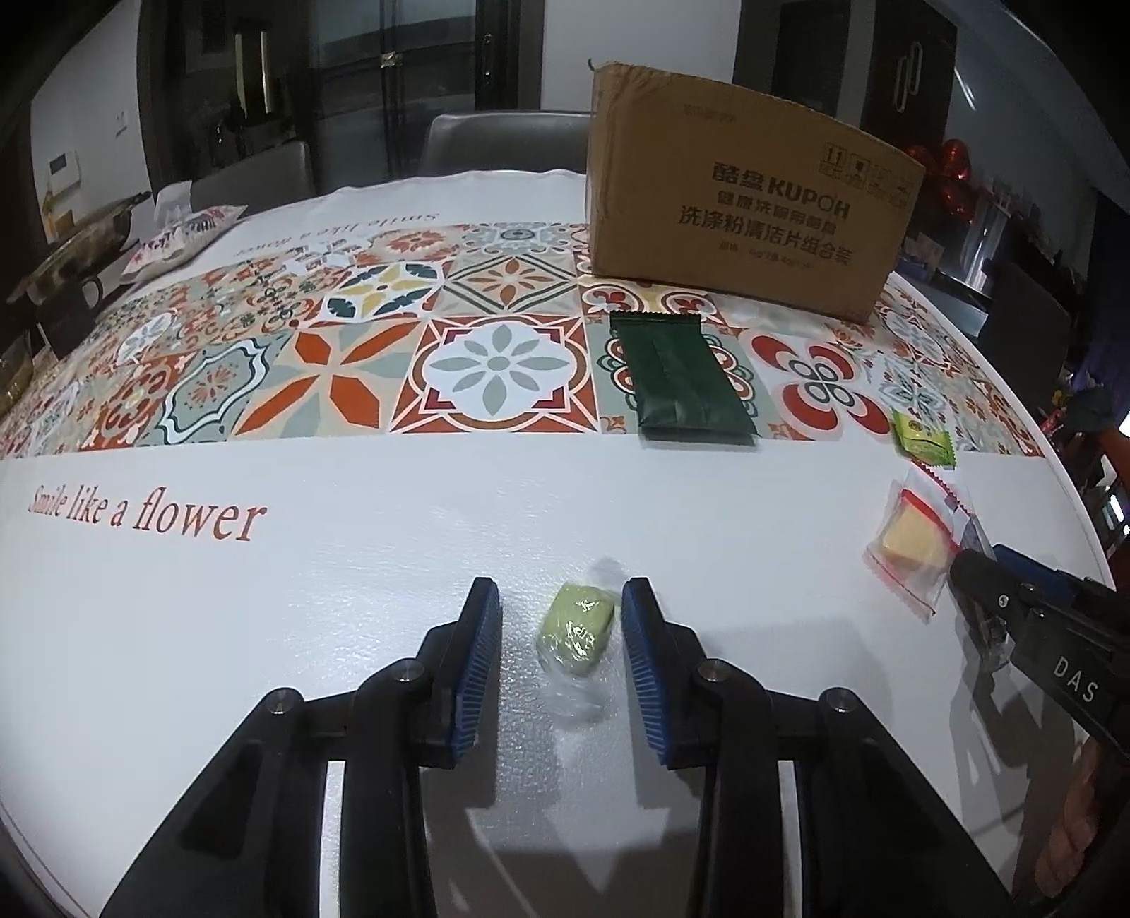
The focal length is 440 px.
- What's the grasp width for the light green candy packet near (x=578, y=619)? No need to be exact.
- 2 cm
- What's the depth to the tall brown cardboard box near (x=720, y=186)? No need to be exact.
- 21 cm
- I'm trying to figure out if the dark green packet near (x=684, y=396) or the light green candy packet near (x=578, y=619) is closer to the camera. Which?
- The light green candy packet
